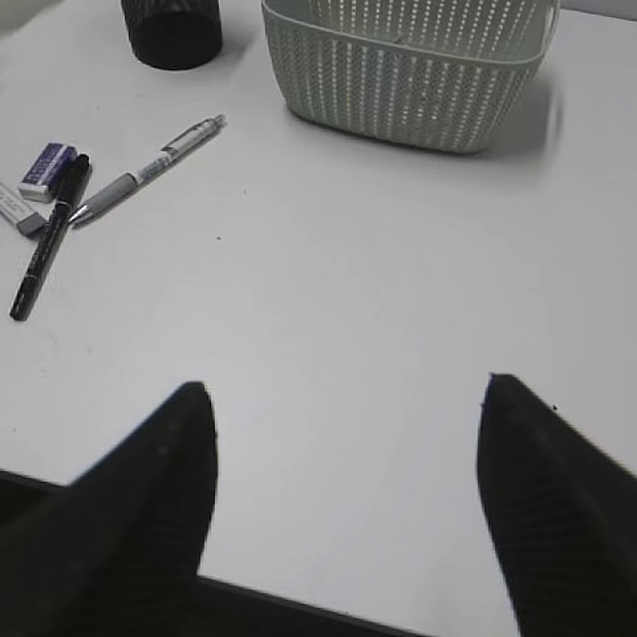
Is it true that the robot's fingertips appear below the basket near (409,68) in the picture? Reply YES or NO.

YES.

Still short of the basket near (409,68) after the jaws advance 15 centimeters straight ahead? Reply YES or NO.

YES.

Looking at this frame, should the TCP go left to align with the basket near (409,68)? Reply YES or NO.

NO.

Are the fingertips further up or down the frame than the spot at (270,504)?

Up.

